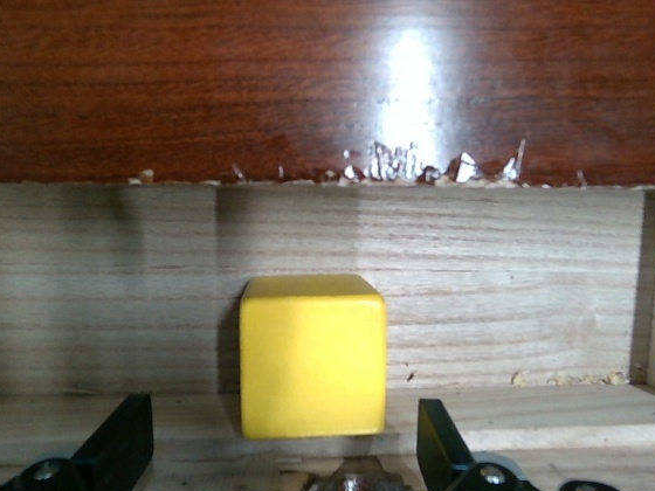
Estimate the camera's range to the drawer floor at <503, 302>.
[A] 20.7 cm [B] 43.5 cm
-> [A] 20.7 cm
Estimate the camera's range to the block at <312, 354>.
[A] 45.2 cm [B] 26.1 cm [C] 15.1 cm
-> [C] 15.1 cm
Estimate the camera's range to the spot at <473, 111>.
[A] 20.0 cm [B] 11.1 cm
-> [B] 11.1 cm
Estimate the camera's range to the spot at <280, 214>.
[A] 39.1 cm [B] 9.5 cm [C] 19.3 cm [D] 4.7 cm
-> [C] 19.3 cm
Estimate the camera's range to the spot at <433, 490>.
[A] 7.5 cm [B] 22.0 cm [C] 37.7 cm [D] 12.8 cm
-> [D] 12.8 cm
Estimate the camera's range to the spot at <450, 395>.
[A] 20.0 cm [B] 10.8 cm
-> [A] 20.0 cm
